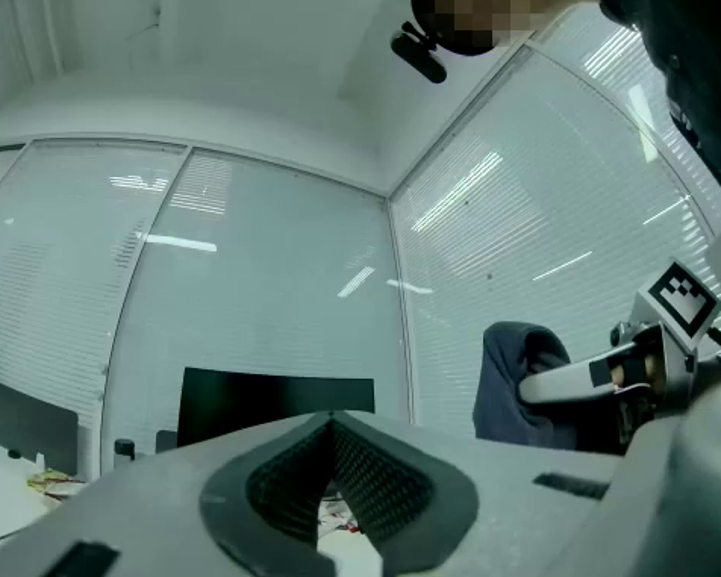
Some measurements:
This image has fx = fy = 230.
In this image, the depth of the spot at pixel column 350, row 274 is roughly 1.194 metres.
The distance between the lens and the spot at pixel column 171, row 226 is 0.807 metres.
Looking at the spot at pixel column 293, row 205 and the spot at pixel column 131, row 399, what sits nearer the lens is the spot at pixel column 131, row 399.
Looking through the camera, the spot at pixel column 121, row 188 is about 0.718 metres away.
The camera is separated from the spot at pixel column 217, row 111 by 1.183 metres.
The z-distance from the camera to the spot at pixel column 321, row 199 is 1.309 metres.
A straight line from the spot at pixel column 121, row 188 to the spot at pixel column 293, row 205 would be 0.924 metres long.
